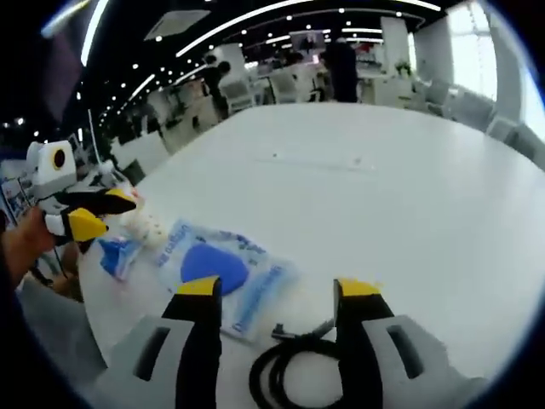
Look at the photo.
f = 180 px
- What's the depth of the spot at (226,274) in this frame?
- 20.9 cm
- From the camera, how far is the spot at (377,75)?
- 187.6 cm
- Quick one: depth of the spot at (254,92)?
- 257.1 cm
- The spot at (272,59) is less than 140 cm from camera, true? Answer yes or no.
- no
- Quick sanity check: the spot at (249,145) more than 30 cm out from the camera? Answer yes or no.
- yes
